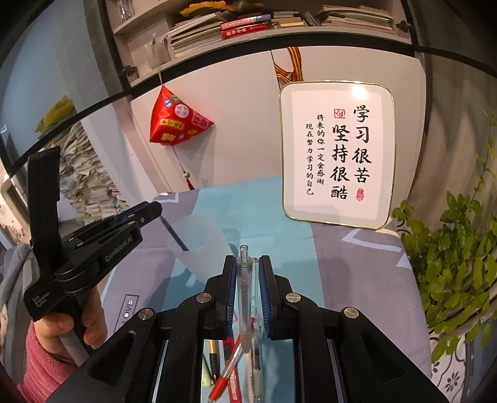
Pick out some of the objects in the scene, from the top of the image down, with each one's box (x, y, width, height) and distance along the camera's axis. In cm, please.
1. striped ribbon: [274, 47, 29, 37]; 42.2 cm
2. framed calligraphy sign: [280, 81, 115, 148]; 25.8 cm
3. red triangular hanging ornament: [150, 86, 64, 60]; 46.0 cm
4. black and yellow pen: [208, 340, 12, 42]; 18.7 cm

